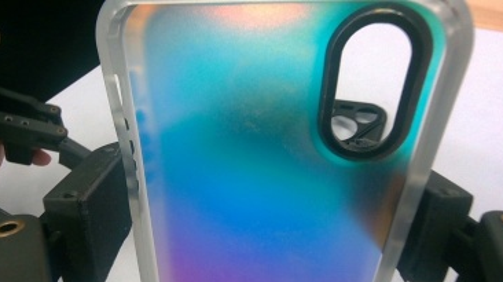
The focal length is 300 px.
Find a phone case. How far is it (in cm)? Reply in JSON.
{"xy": [275, 202], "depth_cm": 8.3}
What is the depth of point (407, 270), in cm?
8.5
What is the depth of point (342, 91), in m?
0.30
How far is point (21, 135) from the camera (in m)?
0.21
